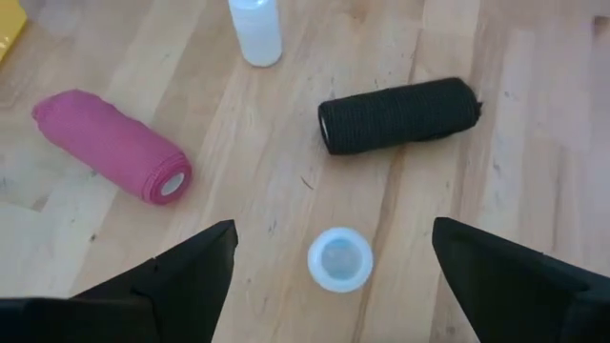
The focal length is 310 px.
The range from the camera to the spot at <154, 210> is 21.3 centimetres.
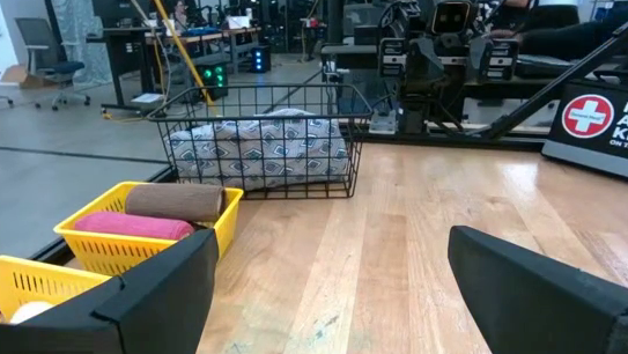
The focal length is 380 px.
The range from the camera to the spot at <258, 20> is 495.4 centimetres.
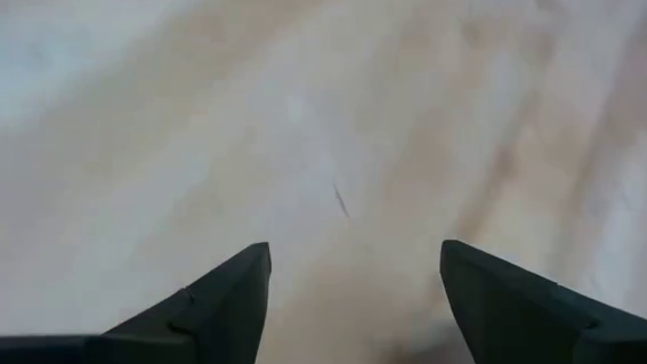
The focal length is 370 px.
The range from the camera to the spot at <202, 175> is 16.1 centimetres.
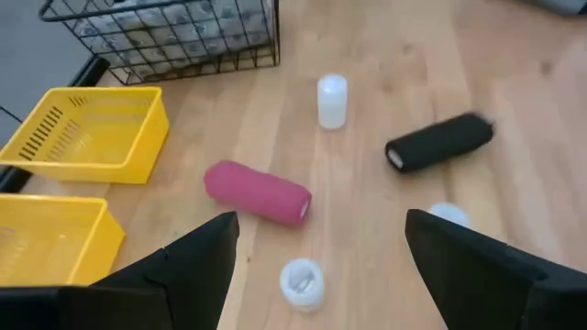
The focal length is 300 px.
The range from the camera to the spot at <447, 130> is 30.3 centimetres.
